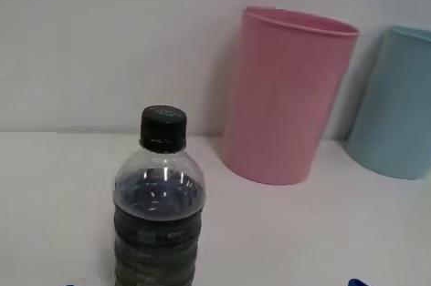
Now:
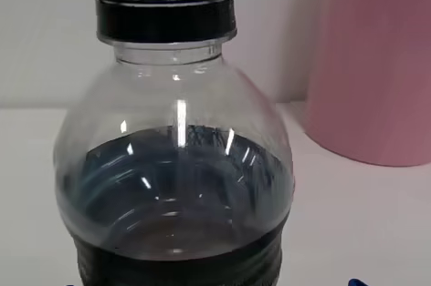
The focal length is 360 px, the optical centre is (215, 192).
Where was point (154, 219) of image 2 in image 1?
[157, 206]
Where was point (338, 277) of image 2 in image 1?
[235, 248]
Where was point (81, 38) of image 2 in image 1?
[57, 84]
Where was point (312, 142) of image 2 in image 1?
[226, 167]
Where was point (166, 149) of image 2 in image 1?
[162, 183]
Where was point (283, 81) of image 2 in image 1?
[207, 121]
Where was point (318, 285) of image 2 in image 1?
[223, 252]
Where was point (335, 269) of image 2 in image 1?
[234, 244]
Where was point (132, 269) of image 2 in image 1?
[148, 224]
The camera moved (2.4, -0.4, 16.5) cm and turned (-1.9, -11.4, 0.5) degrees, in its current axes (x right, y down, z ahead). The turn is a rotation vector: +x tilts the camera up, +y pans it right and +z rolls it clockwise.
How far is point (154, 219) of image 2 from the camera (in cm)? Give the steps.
In image 1: (157, 206)
Lens distortion: small
Without the rotation = (157, 206) rotated by (1.9, 11.4, -0.5) degrees = (229, 194)
Parallax in x = 229 - 154 = 75 px
Pixels from centre = 229 - 215 = 14 px
Depth = (focal length * move right - pixels from centre * move ahead) / parallax = (360 * 2.4 - 14 * 16.5) / 75 = (864 - 231) / 75 = 633 / 75 = 8.4 cm
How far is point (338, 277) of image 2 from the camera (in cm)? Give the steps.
In image 1: (235, 248)
Lens distortion: small
Without the rotation = (235, 248) rotated by (1.9, 11.4, -0.5) degrees = (309, 237)
Parallax in y = 237 - 277 = -40 px
Pixels from centre = 237 - 192 = 45 px
Depth = (focal length * move down - pixels from centre * move ahead) / parallax = (360 * (-0.4) - 45 * 16.5) / (-40) = (-144 - 742.5) / (-40) = -886.5 / (-40) = 22.2 cm
